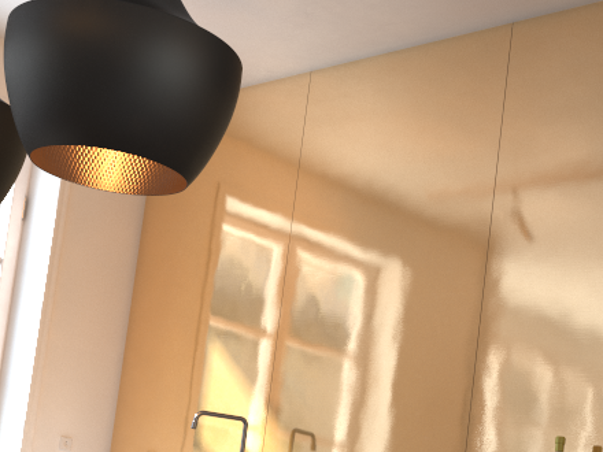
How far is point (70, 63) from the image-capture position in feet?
6.81

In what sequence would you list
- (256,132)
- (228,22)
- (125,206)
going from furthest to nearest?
(125,206) → (256,132) → (228,22)

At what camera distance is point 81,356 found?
5.69 m

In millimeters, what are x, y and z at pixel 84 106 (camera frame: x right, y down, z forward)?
(-350, -189, 2077)

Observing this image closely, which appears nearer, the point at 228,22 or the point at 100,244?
the point at 228,22

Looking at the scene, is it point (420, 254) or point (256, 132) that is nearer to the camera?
point (420, 254)

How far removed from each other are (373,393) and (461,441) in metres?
0.49

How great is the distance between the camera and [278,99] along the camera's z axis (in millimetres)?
5507

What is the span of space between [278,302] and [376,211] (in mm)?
610

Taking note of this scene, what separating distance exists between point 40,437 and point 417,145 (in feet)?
7.11

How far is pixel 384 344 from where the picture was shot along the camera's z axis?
466 centimetres

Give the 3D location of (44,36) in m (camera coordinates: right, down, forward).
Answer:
(-0.41, -0.30, 2.10)

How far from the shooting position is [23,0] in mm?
5150

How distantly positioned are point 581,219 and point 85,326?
101 inches

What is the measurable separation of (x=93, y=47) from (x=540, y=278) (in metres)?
2.47

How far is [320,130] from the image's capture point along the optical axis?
207 inches

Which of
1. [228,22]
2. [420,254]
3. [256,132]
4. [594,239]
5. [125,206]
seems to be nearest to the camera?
[594,239]

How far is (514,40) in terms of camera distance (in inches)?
181

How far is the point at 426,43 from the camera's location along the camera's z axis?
4928 millimetres

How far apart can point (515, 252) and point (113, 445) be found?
237cm

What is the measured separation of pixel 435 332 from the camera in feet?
14.7

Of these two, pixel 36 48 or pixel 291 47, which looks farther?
pixel 291 47

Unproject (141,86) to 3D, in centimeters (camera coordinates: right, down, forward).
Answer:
(-26, -22, 208)
